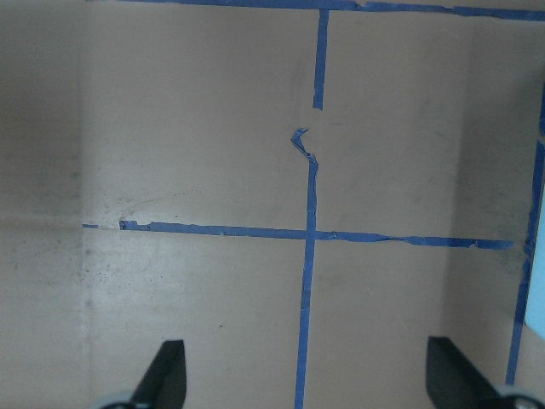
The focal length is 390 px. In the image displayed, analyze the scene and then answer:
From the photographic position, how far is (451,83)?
40.8 cm

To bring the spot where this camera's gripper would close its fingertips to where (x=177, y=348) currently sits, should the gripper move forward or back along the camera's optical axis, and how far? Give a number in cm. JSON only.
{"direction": "back", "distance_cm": 2.1}

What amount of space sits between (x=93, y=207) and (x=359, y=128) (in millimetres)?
301

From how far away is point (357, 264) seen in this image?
0.434 meters

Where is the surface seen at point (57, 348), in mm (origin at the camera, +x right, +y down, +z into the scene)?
(-254, 169, 452)

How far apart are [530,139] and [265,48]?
0.295 meters

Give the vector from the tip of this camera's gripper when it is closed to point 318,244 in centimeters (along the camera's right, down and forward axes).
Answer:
(3.4, -1.4, 27.2)

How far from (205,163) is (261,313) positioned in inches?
7.01

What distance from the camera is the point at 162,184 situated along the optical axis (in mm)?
426

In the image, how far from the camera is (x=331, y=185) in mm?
423

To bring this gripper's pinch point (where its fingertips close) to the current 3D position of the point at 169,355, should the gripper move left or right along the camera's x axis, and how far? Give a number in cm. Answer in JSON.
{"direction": "left", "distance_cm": 4.7}

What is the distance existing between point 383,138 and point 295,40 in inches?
5.38

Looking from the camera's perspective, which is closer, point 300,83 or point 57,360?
point 300,83

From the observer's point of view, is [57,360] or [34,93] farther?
[57,360]

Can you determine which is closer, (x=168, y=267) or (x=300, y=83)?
(x=300, y=83)

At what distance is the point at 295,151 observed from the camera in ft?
1.376

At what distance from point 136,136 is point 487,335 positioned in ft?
1.460

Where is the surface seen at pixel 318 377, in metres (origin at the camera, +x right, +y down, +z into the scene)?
(0.046, 0.201, 0.451)

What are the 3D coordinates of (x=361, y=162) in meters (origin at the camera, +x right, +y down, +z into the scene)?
(0.089, -0.042, 0.420)

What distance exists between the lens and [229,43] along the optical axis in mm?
406

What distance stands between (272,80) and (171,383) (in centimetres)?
34.0

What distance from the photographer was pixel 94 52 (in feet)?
1.345

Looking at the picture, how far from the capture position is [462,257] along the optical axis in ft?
1.413

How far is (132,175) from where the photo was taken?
1.395 ft

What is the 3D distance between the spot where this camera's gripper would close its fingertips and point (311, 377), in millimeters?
325
